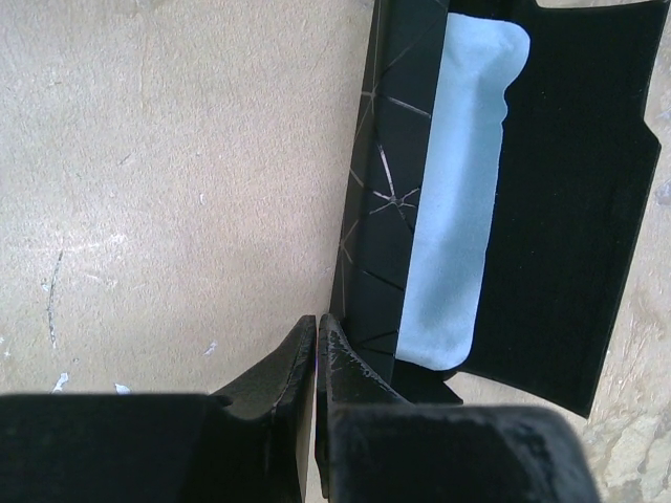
The light blue cloth @ x=485, y=51 right of the gripper? -> Yep.
How much more must the gripper move forward for its fingers to be level with the light blue cloth @ x=485, y=51? Round it. Tell me briefly. -> Roughly 8cm ahead of the tips.
